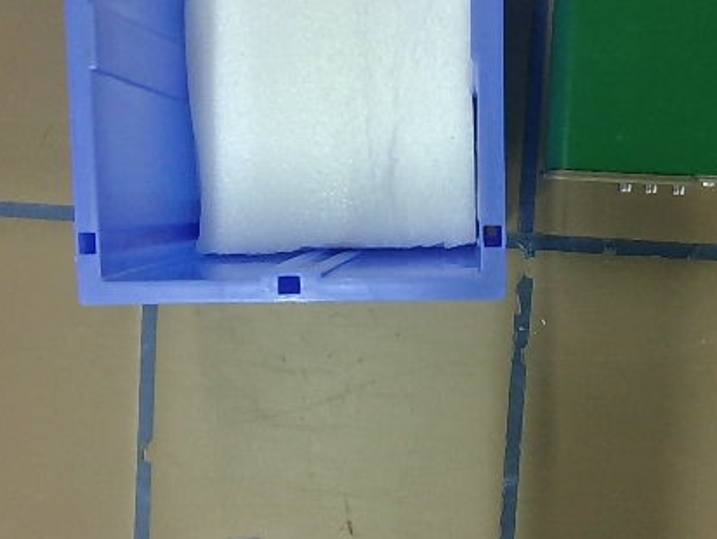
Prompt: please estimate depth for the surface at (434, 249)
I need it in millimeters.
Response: Roughly 481 millimeters.

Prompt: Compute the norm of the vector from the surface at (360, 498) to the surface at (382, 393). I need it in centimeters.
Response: That's roughly 7.1 centimeters.

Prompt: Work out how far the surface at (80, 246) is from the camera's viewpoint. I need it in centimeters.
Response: The depth is 39.2 centimeters.

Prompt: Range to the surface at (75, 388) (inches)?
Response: It's 21.7 inches away.

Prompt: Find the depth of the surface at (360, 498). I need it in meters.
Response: Around 0.530 meters.

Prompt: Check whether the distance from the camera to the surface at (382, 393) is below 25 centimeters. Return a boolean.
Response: false

